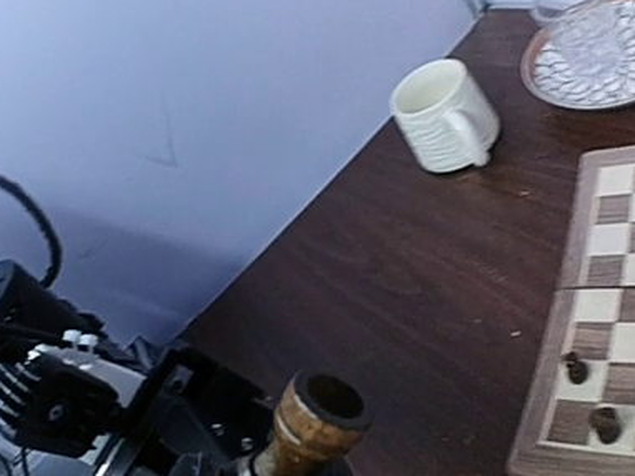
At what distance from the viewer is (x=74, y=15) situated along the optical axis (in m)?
0.57

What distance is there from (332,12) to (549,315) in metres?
0.51

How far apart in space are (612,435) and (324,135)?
22.74 inches

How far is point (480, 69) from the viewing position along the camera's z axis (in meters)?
0.69

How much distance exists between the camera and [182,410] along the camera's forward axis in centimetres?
23.4

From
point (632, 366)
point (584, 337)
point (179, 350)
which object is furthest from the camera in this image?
point (584, 337)

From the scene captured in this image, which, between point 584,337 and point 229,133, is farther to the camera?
point 229,133

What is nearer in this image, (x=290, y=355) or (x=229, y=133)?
(x=290, y=355)

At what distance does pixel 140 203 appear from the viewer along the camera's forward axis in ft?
2.26

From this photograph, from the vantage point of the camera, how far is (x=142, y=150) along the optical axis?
669 mm

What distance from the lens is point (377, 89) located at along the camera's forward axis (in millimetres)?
802

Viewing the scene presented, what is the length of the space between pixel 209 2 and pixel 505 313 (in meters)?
0.50

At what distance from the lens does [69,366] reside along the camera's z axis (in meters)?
0.19

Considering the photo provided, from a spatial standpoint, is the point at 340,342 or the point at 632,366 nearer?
the point at 632,366

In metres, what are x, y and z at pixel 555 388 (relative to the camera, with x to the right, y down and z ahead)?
(0.163, 0.104, 0.355)

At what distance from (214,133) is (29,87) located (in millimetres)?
242

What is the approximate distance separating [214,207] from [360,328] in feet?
0.97

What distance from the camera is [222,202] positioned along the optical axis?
2.433ft

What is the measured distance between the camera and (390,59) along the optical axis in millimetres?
797

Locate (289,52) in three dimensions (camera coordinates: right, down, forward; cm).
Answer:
(-3.5, -24.5, 71.9)

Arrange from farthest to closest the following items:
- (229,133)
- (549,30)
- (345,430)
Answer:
(229,133)
(549,30)
(345,430)

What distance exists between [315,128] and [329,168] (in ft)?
0.21

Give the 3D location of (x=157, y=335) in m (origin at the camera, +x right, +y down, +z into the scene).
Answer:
(-0.220, 0.139, 0.760)
